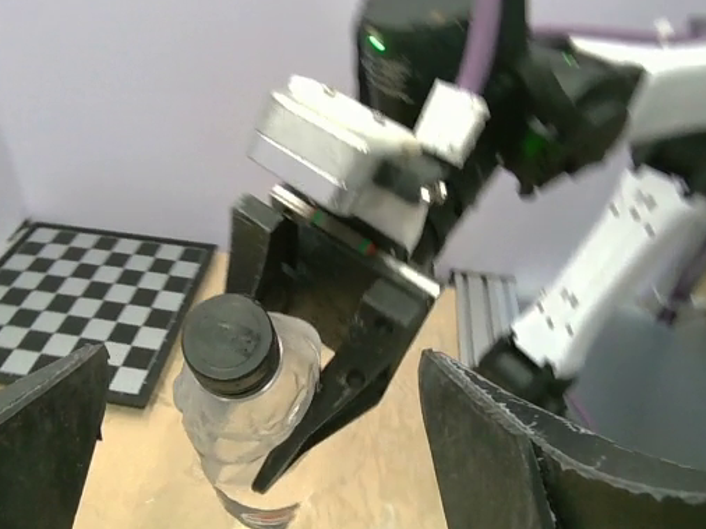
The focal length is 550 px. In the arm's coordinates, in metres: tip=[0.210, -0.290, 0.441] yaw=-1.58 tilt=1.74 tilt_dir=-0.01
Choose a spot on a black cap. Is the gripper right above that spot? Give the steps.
Black cap: at (229, 339)
Spot straight below the gripper: below the image
Offset right in the image ≈ -0.011 m
Offset up in the image ≈ 0.019 m
Image right, in the arm's axes = (cos(yaw), sin(yaw)) = (cos(-1.58), sin(-1.58)) = (-0.009, -1.000)
Image up, in the arm's axes = (-sin(yaw), cos(yaw)) = (1.000, -0.009)
Move = offset right * image right + offset up * image up = -0.011 * (-0.009, -1.000) + 0.019 * (1.000, -0.009) = (0.019, 0.011) m
Target = tip + move = (0.210, -0.290) + (0.019, 0.011) = (0.229, -0.279) m
Length of the move = sqrt(0.019^2 + 0.011^2) = 0.022 m
Lined up (within 0.02 m)? 0.022 >= 0.02, so no
